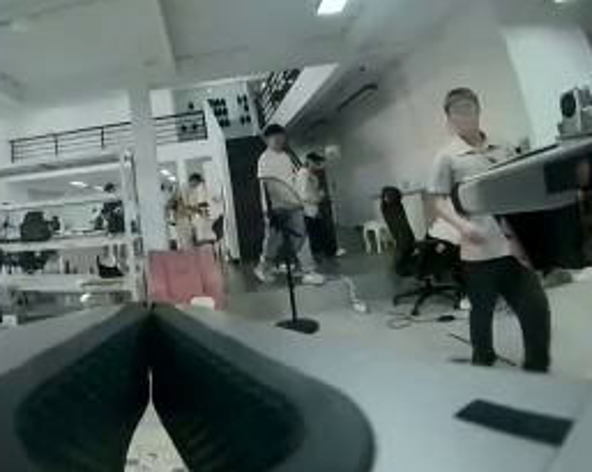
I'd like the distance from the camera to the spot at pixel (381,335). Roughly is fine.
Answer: Roughly 3.1 meters from the viewpoint.
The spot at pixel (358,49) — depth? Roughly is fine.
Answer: Estimated at 3.8 meters.
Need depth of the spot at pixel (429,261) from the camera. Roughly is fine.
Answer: Close to 3.6 meters.
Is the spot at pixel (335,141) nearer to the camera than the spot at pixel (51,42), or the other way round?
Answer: It looks like the spot at pixel (51,42) is nearer.
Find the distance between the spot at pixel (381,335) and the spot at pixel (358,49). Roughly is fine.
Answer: It comes to 2.9 meters.
